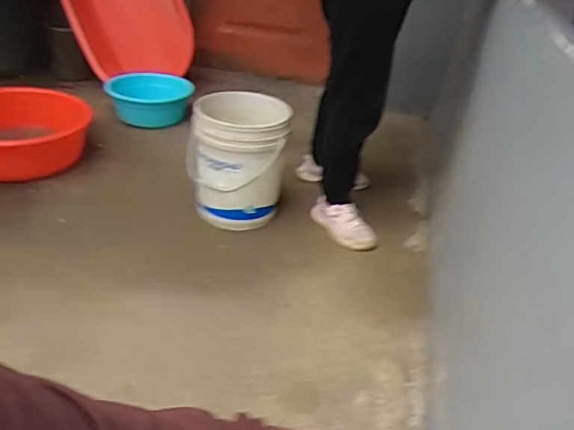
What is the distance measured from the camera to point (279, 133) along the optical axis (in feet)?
5.376

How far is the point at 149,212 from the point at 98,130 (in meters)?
0.622

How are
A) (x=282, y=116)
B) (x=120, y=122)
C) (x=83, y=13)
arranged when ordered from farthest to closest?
1. (x=83, y=13)
2. (x=120, y=122)
3. (x=282, y=116)

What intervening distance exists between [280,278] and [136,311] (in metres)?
0.410

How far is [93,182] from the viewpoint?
6.637 feet

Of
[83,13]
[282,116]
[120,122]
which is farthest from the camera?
[83,13]

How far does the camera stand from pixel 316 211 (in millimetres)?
1848

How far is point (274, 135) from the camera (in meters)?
1.645

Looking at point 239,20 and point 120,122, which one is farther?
point 239,20

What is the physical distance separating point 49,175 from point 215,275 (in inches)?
31.75

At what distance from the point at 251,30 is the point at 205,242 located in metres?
1.410

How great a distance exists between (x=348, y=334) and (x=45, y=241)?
98.2 cm

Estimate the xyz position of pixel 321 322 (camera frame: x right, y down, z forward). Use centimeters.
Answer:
(8.7, 27.7, 147.9)

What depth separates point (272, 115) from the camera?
5.482 feet

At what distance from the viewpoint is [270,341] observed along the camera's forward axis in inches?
58.14

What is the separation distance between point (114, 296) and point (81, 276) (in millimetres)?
129

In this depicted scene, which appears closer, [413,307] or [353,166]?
[413,307]

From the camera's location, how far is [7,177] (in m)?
1.932

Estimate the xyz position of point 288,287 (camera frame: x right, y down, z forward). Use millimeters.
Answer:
(3, 203, 1603)

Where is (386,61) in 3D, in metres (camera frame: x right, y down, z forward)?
(0.263, -0.408, 1.528)

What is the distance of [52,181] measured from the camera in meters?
1.995

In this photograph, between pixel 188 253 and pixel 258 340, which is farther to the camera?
pixel 188 253

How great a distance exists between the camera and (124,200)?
1912 millimetres
